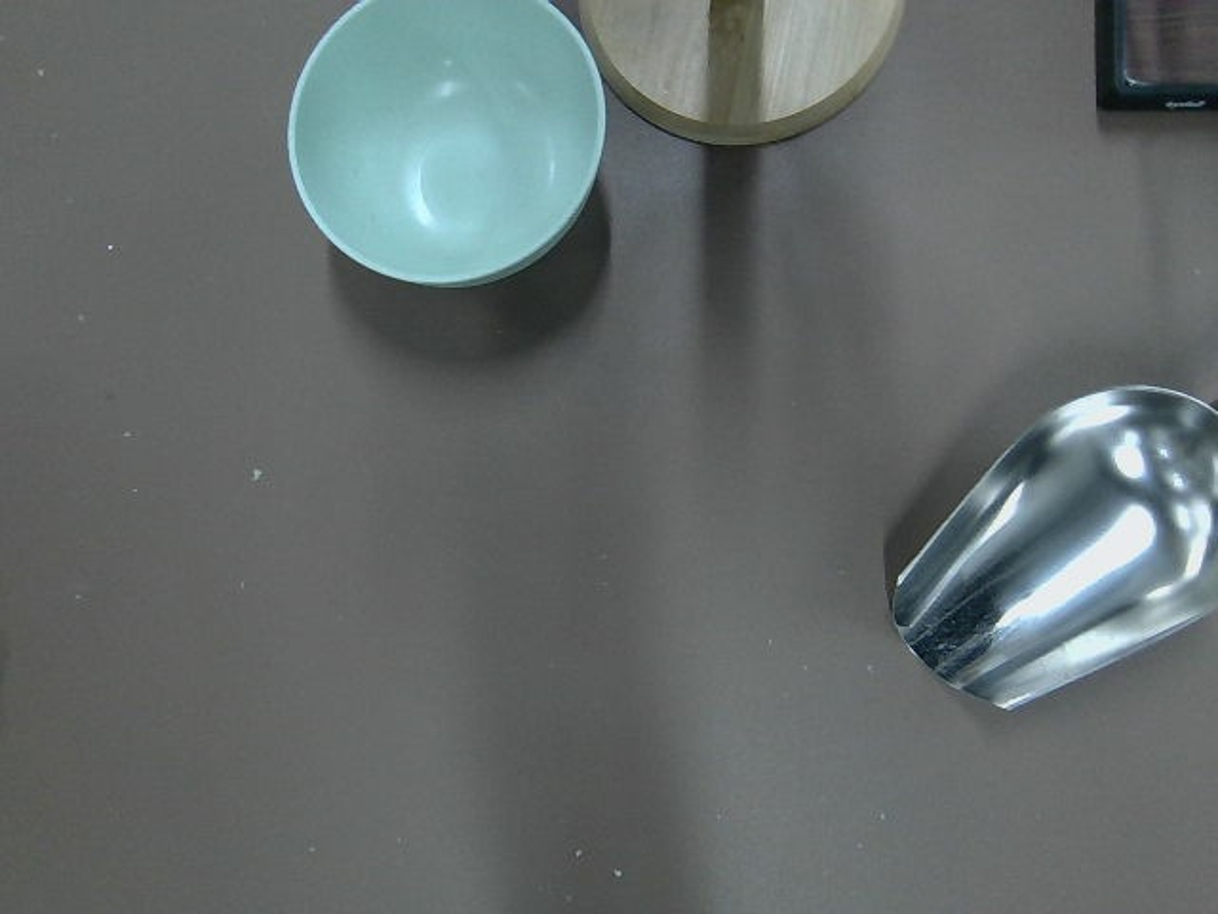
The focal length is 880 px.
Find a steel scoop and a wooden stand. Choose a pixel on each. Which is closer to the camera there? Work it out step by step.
Steel scoop: pixel (1076, 556), depth: about 36.0 cm
Wooden stand: pixel (720, 71), depth: about 40.3 cm
Comparison: 36.0 < 40.3
Answer: steel scoop
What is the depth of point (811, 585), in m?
0.390
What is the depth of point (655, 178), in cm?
41.2
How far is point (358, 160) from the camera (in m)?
0.397
